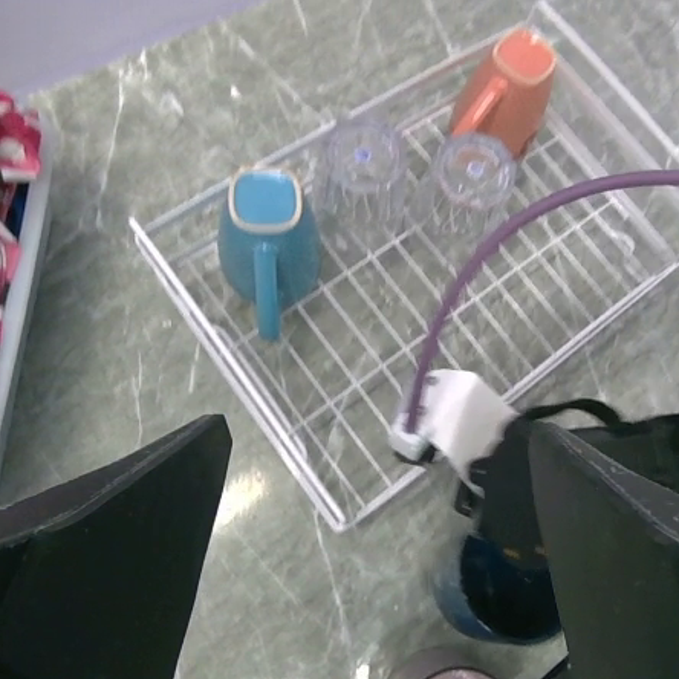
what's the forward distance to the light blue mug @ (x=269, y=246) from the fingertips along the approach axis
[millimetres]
243
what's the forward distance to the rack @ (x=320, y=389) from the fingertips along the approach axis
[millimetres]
238
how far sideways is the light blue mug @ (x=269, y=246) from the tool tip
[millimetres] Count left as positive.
89
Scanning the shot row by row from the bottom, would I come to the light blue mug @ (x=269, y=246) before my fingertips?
no
